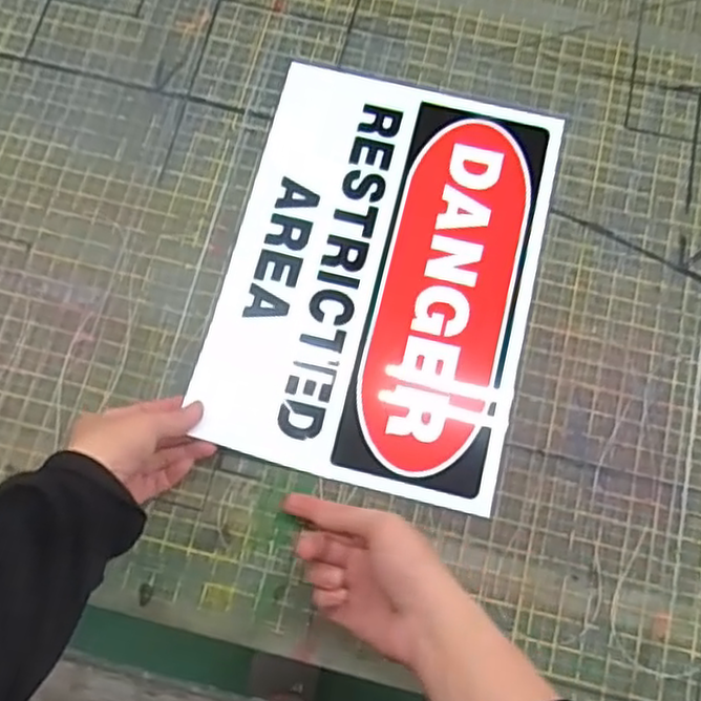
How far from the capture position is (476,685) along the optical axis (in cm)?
40.9

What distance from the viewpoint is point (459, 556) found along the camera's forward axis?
56.5cm

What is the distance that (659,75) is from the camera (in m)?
0.679

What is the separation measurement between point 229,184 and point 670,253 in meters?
0.382

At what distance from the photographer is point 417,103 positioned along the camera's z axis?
26.28 inches

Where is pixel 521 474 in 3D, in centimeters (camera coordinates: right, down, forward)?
(13.3, 9.7, 58.0)

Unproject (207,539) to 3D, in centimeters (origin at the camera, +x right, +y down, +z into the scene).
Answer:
(-10.9, 14.4, 56.6)

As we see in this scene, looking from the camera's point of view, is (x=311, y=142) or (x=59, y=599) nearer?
(x=59, y=599)

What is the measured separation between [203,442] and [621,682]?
356mm

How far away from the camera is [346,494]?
577mm

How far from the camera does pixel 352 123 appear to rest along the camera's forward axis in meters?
0.662

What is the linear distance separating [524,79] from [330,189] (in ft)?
0.683

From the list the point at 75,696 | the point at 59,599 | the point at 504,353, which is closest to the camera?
the point at 59,599

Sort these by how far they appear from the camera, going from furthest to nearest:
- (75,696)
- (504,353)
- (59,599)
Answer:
(504,353), (75,696), (59,599)

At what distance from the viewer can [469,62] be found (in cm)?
68.0

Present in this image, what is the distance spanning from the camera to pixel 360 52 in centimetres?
68.4

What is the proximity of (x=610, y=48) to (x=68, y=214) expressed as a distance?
20.10 inches

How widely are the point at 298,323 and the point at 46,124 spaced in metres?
0.296

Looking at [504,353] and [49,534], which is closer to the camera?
[49,534]

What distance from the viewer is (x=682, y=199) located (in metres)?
0.644

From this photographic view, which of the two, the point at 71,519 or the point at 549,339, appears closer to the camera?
the point at 71,519

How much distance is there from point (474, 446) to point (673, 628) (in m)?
0.195

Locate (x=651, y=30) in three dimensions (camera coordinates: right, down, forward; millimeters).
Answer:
(280, -297, 691)
